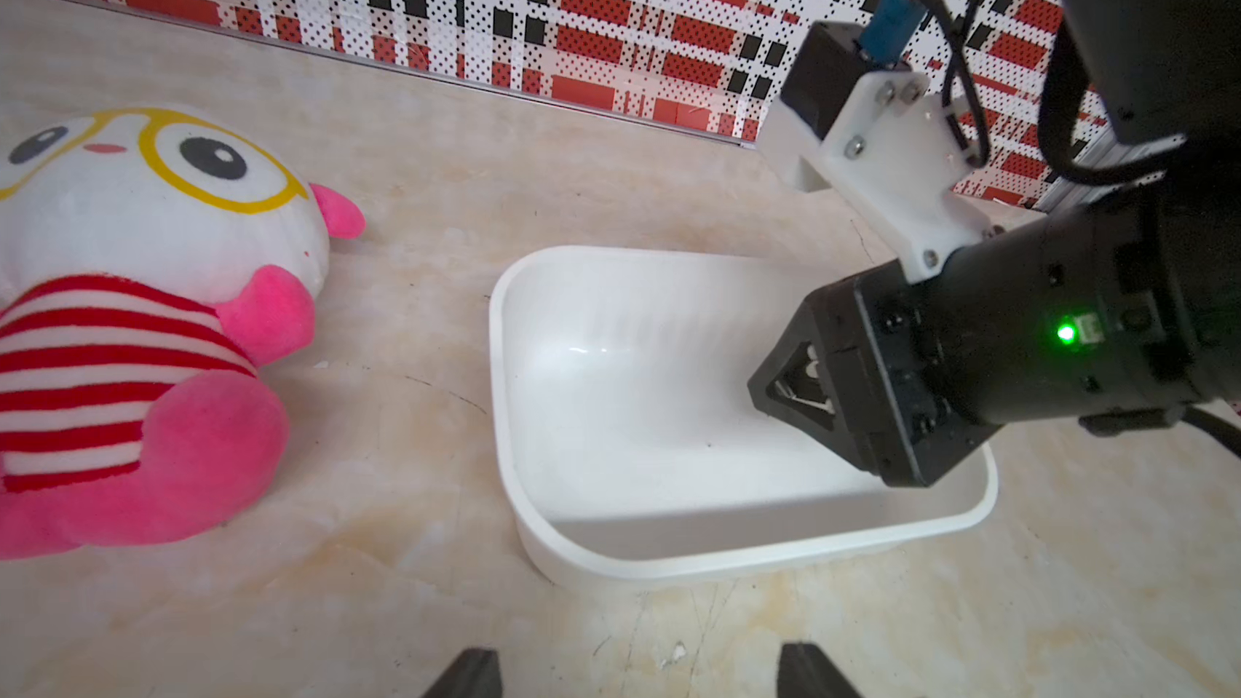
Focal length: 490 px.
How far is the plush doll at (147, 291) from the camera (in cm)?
18.1
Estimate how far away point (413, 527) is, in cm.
21.9
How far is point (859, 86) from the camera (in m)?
0.164
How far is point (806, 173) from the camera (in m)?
0.190
